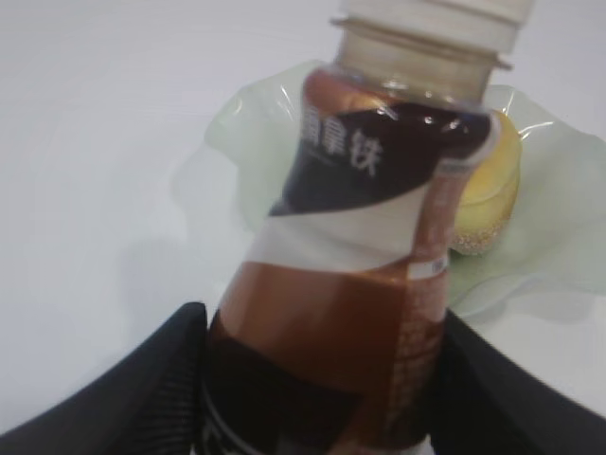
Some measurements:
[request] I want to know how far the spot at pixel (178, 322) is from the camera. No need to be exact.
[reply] 0.10 m
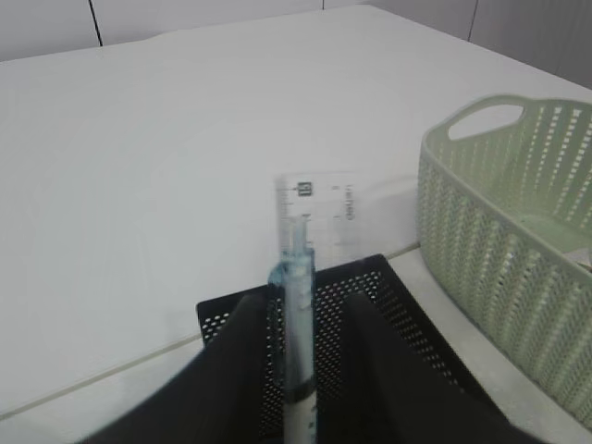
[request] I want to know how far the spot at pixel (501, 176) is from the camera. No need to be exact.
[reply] 0.34 m
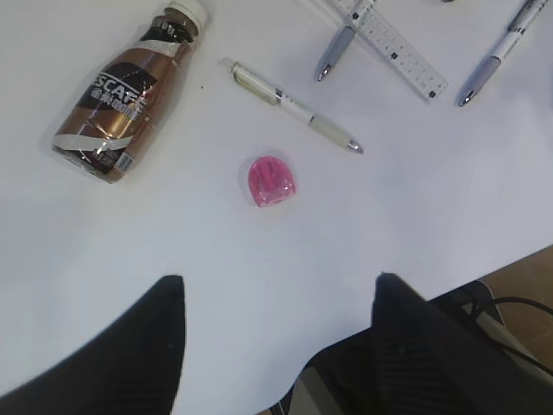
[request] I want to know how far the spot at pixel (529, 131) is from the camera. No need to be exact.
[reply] 0.42 m
